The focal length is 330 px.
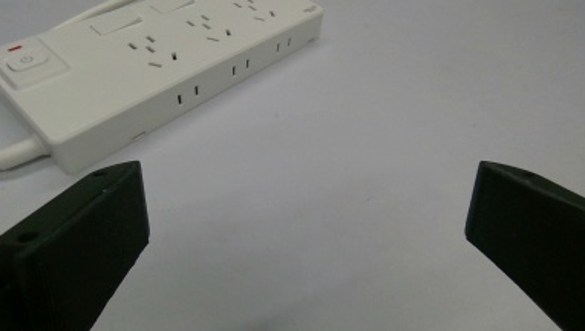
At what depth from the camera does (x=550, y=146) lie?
240 millimetres

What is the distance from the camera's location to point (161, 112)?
193 millimetres

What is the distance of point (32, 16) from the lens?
0.804ft

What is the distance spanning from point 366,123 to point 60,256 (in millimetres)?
196

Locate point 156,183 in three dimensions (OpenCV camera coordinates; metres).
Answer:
(-0.072, 0.009, 0.175)

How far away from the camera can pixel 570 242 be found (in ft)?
0.224

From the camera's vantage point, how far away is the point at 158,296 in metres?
0.141

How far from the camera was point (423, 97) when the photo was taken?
252 mm

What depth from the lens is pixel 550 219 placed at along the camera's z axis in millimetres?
72

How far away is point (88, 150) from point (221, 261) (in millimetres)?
91

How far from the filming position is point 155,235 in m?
0.158

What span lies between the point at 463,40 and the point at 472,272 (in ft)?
0.773

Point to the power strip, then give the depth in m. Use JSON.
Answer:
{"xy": [150, 62], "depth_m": 0.196}

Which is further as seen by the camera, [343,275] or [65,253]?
[343,275]

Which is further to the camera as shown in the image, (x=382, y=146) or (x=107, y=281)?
(x=382, y=146)

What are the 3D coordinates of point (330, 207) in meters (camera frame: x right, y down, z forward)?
(0.020, 0.023, 0.182)

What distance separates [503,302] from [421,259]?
1.68 inches

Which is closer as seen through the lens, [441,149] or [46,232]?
[46,232]
